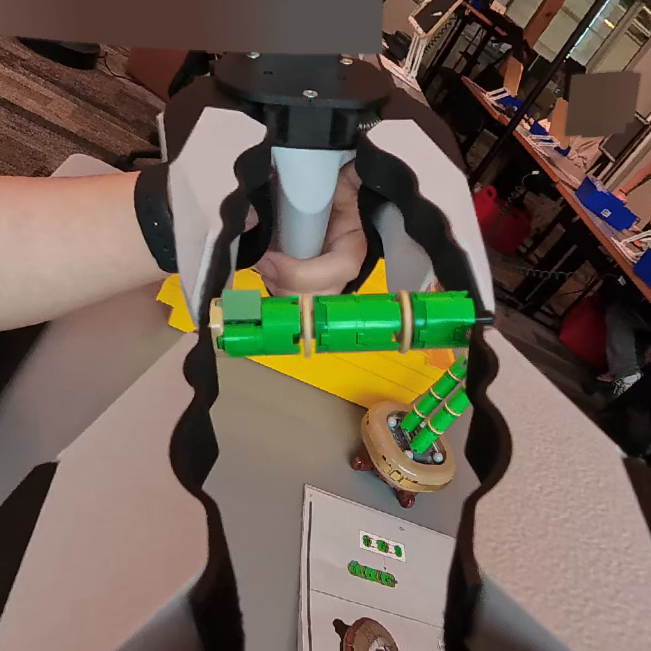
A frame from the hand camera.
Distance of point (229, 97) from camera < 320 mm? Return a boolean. true
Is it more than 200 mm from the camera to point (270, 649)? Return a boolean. true
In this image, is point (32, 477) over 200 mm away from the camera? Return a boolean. false
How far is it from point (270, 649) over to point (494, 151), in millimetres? 3358 mm
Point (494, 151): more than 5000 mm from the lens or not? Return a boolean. false
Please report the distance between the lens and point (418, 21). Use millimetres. 2083 mm
